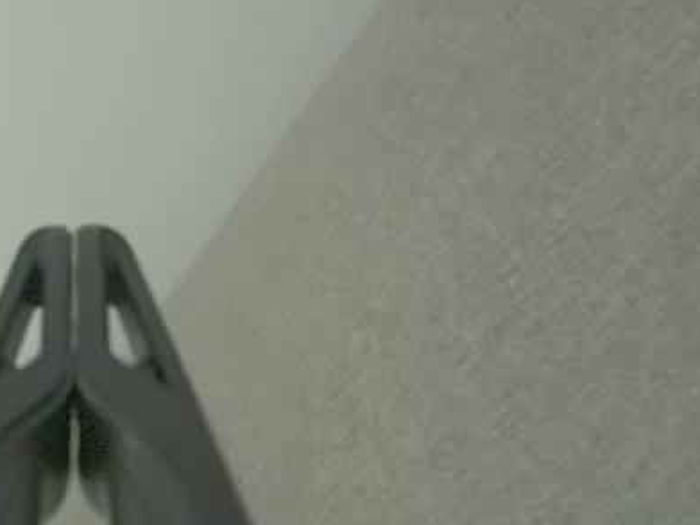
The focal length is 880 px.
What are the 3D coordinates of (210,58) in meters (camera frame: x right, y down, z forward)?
(-0.097, -0.148, 0.631)

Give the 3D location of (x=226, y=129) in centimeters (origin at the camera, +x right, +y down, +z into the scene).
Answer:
(-9.1, -10.1, 67.1)

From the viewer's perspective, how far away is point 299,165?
43.0cm

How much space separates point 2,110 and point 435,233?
0.44 metres

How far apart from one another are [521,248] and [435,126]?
0.08 meters

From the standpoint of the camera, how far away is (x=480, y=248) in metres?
0.29

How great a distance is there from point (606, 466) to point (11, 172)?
55.0 cm

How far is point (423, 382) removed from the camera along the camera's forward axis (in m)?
0.29

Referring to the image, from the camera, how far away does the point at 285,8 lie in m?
0.62

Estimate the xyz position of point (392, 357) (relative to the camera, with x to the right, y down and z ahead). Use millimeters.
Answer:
(12, 31, 309)

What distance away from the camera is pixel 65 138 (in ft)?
2.14

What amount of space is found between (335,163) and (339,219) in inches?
1.35

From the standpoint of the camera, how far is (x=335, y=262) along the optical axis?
1.200 feet

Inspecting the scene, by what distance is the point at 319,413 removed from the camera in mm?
334

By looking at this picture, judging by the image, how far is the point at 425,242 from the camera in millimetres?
316

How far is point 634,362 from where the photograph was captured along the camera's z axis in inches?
9.17
